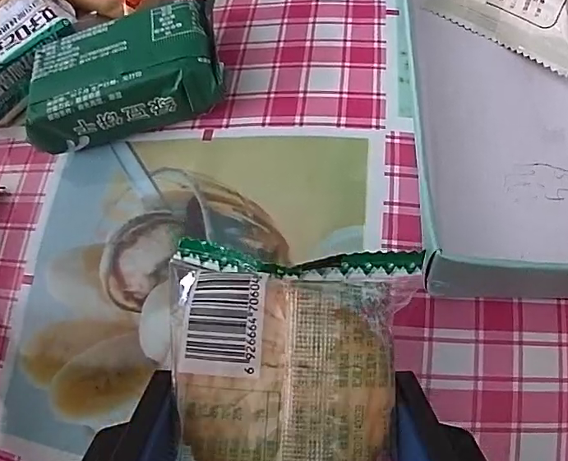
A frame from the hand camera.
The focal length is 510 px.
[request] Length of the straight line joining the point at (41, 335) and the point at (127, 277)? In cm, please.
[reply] 3.7 cm
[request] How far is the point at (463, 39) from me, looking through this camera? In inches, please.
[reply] 7.0 in
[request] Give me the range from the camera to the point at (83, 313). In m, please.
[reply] 0.155 m
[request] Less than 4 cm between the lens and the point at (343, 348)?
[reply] No
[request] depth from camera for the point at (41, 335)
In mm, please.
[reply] 154 mm
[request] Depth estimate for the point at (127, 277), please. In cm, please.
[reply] 15.8 cm
